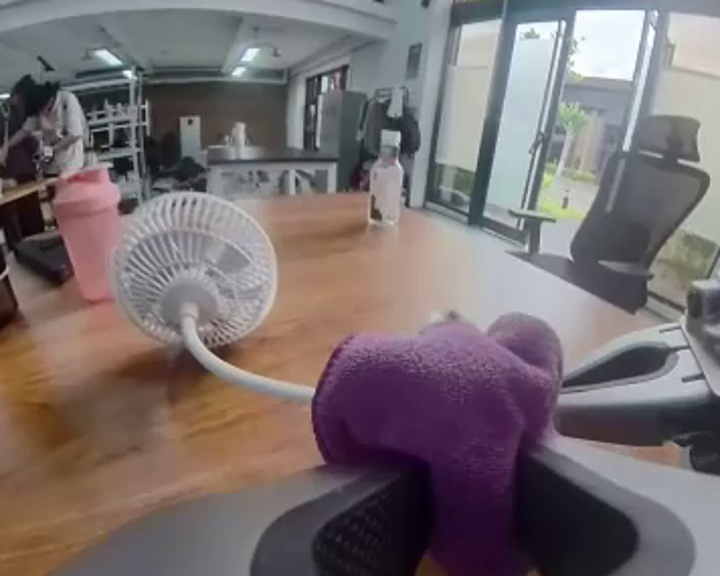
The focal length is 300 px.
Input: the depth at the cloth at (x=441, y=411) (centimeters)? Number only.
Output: 8.0
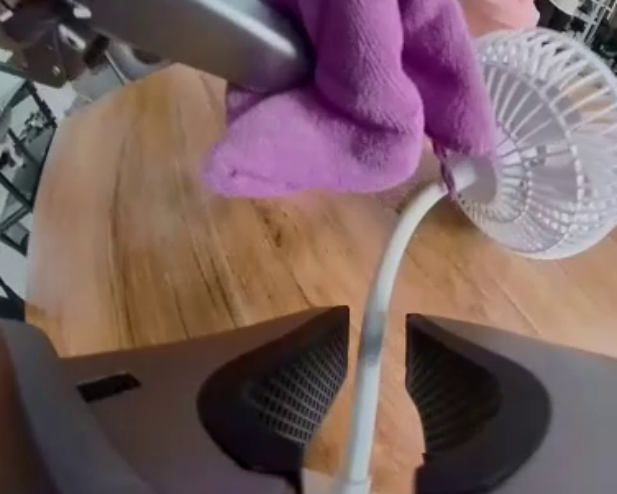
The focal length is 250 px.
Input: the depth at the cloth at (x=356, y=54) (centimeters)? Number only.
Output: 4.9
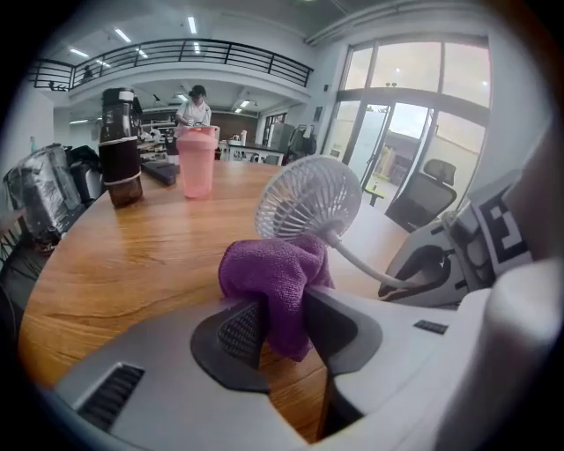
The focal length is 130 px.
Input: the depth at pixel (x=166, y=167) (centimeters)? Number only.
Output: 35.7
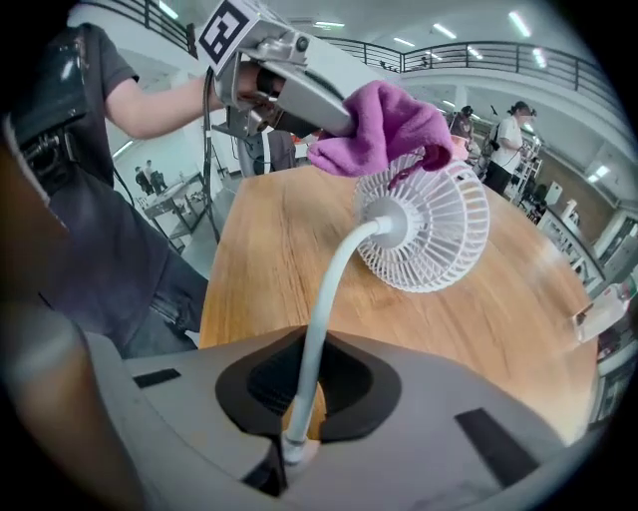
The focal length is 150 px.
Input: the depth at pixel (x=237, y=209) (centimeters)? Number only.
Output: 34.9
